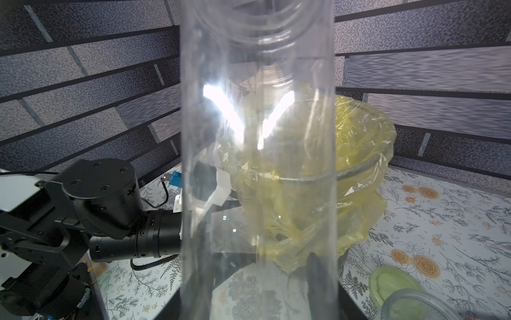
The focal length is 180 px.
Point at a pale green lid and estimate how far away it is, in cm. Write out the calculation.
Pixel: (389, 279)
Edge pixels: (369, 292), (408, 274)
Size in the image = sqrt((408 - 369)**2 + (292 - 274)**2) = 43 px
True size ~ 8.0 cm
Distance from the camera = focal length * true size / size in the image = 180 * 8.0 / 43 = 33.5 cm
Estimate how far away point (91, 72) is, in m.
0.541
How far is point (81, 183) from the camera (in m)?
0.177
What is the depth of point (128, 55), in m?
0.596
